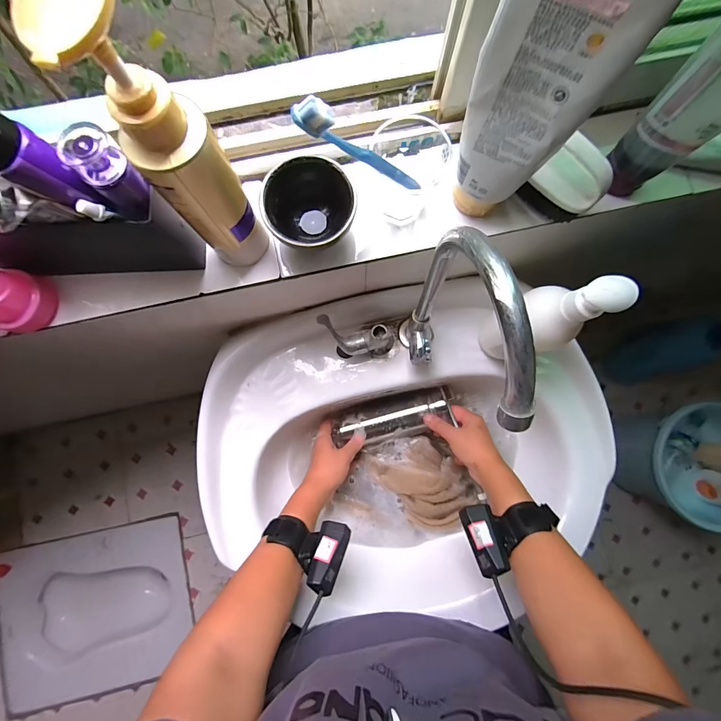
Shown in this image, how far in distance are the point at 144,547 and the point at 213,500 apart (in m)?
0.856

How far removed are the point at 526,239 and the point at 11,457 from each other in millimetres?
1992

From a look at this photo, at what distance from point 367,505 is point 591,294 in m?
0.425

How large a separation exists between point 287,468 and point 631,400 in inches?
51.11

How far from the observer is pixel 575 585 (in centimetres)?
33.4

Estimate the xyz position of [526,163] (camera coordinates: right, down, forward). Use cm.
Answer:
(13.7, -16.3, 29.8)

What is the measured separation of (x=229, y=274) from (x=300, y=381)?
0.634 ft

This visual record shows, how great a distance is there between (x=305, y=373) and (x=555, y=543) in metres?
0.358

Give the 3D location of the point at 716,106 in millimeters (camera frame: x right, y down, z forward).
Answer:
(276, -197, 279)

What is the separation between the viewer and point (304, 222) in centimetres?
36.2

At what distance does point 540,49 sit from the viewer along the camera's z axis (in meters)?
0.232

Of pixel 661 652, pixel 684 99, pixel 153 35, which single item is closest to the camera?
pixel 684 99

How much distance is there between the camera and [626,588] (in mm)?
1211

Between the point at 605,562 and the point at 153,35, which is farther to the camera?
the point at 153,35

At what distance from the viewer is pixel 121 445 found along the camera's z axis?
1058mm

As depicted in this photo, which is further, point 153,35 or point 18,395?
point 153,35

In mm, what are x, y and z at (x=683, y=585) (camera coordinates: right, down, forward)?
(1083, 754, 1206)

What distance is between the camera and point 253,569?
0.359m

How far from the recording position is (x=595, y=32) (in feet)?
0.699

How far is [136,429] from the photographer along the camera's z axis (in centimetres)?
106.8

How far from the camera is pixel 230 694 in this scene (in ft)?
0.901

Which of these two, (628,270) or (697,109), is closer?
(697,109)

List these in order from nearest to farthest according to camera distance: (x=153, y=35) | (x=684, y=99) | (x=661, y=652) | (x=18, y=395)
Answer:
1. (x=684, y=99)
2. (x=18, y=395)
3. (x=661, y=652)
4. (x=153, y=35)
